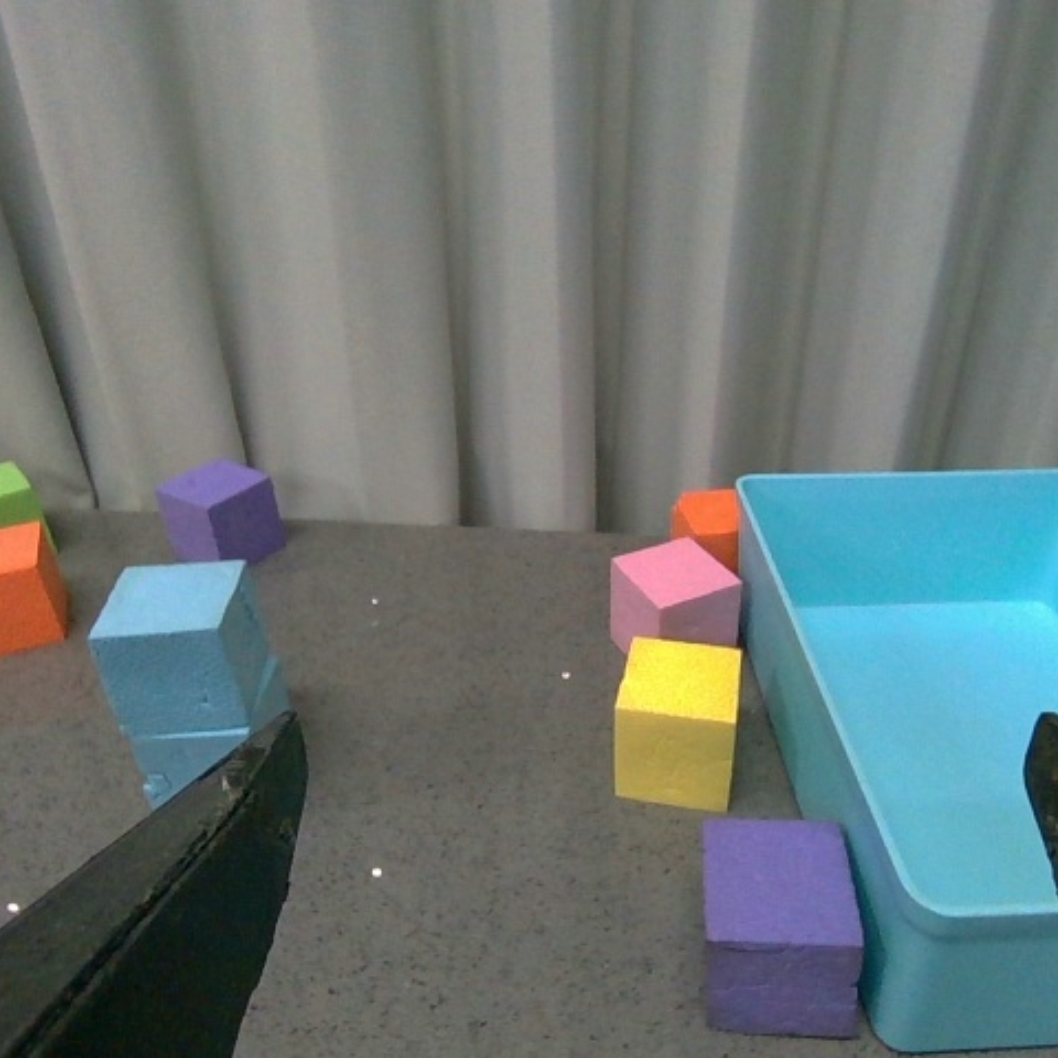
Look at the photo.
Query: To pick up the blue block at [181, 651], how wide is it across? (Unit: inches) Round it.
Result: 3 inches
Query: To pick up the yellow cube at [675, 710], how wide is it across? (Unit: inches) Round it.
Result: 2 inches
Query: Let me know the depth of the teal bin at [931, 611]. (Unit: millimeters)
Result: 606 millimeters
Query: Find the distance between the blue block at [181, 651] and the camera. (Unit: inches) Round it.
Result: 15 inches
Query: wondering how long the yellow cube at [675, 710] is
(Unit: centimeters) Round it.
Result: 8 centimeters
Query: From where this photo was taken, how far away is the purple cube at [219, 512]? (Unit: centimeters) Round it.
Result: 63 centimeters
